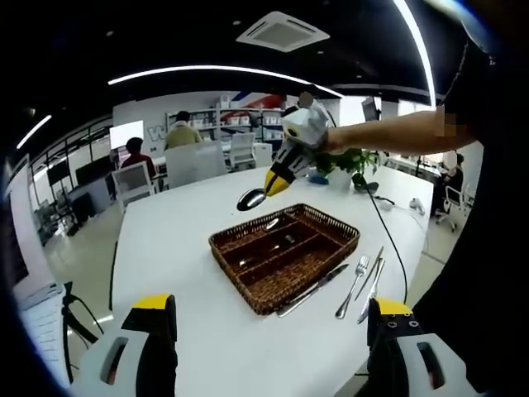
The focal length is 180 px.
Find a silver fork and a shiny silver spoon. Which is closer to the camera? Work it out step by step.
Silver fork: pixel (359, 271), depth ≈ 38.7 cm
Shiny silver spoon: pixel (251, 198), depth ≈ 33.1 cm
Comparison: 33.1 < 38.7
Answer: shiny silver spoon
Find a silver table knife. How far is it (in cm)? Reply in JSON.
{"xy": [314, 291], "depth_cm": 34.6}
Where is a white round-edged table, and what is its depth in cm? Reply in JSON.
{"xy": [165, 248], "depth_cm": 46.4}
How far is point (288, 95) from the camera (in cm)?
532.4
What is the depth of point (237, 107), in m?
4.768
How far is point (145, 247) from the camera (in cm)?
45.7
